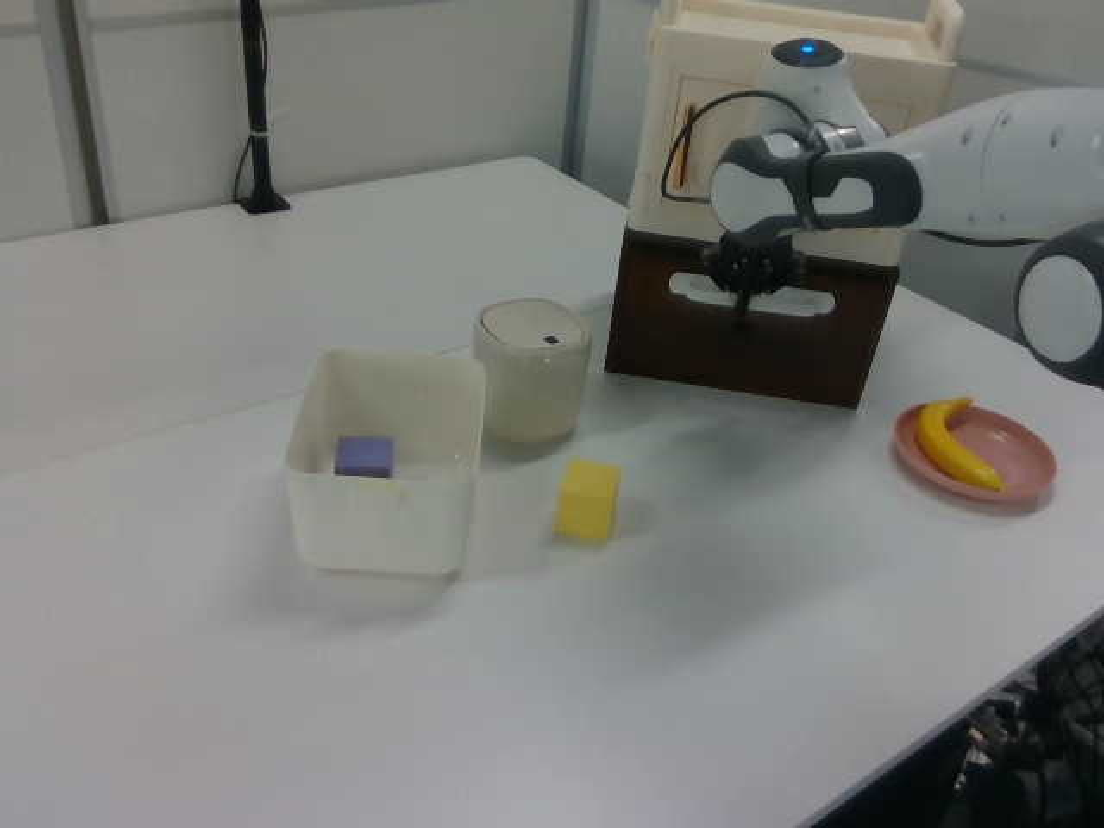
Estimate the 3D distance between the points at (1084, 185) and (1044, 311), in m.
0.103
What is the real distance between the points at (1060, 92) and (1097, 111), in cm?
5.3
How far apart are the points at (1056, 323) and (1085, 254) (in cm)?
4.4
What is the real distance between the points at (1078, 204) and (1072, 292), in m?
0.100
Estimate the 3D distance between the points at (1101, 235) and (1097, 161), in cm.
7.2
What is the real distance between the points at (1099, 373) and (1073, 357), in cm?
1.7
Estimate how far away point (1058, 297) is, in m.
0.649
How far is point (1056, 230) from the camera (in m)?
0.741
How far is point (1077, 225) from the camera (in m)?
0.722
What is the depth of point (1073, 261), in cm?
64.5
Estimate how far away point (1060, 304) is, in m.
0.648
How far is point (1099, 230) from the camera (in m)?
0.658
